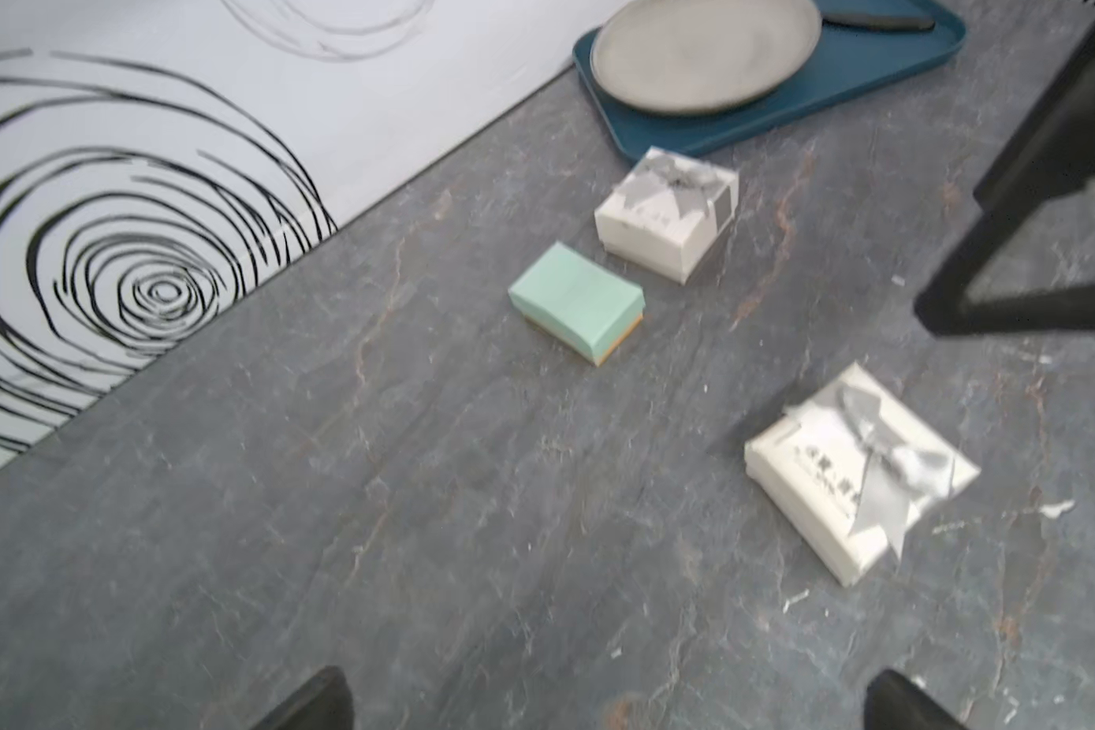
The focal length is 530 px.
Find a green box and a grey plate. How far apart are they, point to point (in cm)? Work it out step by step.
Green box: pixel (578, 300), depth ≈ 34.6 cm
Grey plate: pixel (706, 42), depth ≈ 49.7 cm
Gap in the image plane ≈ 27.2 cm
Depth gap = 49.7 - 34.6 = 15.1 cm
Total distance = √(gap in the image plane² + depth gap²) = √(27.2² + 15.1²) = 31.1 cm
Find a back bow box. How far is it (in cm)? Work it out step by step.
Location: (667, 210)
Edges: (641, 265), (688, 158)
Span in the image = √((688 - 641)² + (265 - 158)²) = 117 px
Real span ≈ 8.0 cm
Depth = focal length · real span / span in the image = 530 · 8.0 / 117 = 36.2 cm
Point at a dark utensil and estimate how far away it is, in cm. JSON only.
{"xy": [877, 20], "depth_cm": 47.6}
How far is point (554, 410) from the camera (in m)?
0.342
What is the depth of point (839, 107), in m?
0.441
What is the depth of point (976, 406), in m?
0.295
